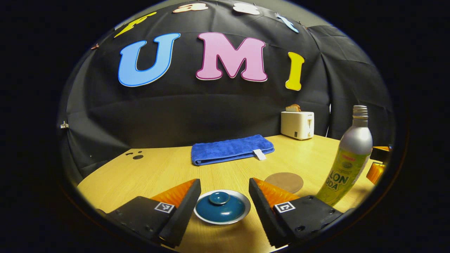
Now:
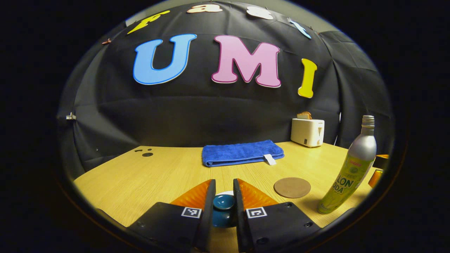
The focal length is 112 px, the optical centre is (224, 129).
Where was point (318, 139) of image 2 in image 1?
[308, 131]
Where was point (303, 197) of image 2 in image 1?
[296, 193]
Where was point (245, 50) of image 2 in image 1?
[230, 45]
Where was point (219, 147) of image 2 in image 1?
[208, 144]
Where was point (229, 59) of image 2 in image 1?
[213, 55]
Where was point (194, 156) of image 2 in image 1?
[184, 156]
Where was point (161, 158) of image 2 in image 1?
[151, 160]
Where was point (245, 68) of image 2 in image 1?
[230, 64]
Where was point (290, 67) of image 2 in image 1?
[276, 61]
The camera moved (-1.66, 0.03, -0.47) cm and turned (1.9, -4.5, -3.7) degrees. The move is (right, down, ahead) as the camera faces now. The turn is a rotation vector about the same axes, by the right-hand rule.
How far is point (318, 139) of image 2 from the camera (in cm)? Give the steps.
In image 1: (308, 131)
Lens distortion: too large to triangulate
Depth by eye ≈ 45.7 cm
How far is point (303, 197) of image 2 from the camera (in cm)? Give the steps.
In image 1: (296, 193)
Lens distortion: too large to triangulate
Depth by eye ≈ 15.1 cm
